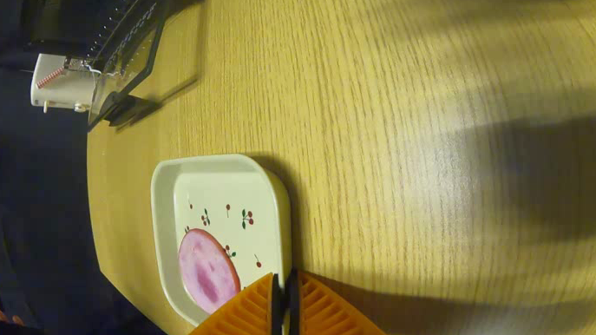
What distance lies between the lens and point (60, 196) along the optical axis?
2.182ft

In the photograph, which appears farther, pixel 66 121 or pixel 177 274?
pixel 66 121

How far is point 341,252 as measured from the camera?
0.13 m

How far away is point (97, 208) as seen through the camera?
438 millimetres

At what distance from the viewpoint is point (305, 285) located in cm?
12.4

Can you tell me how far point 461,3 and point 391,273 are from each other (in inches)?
5.66

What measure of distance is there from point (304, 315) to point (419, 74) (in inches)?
4.91

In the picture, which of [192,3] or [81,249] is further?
[81,249]

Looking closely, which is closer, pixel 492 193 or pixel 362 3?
pixel 492 193

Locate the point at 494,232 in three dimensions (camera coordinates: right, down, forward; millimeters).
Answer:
(78, 29, 86)

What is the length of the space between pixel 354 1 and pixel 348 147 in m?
0.09

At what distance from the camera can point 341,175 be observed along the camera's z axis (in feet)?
0.42

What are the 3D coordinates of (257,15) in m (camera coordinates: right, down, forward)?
(-0.027, -0.121, 0.167)

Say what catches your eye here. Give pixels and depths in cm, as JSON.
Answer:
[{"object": "square cream plate", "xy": [224, 199], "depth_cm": 17.4}, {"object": "pink round slice", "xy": [206, 272], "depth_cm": 17.8}]

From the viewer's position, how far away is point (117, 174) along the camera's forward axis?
33.4 centimetres

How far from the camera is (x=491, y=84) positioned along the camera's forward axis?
0.09 meters

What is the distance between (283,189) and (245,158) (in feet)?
0.09

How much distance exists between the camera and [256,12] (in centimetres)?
16.8
